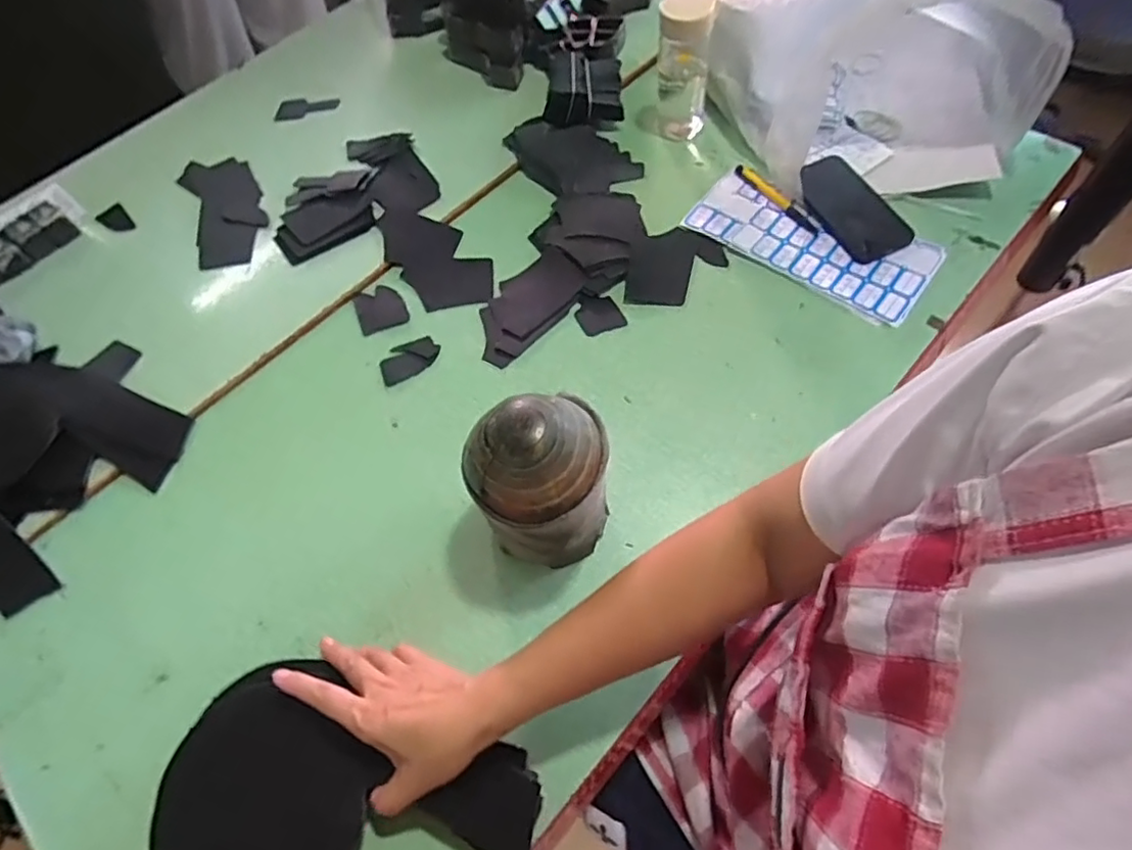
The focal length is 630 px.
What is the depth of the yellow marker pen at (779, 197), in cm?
73.9
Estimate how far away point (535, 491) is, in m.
0.453
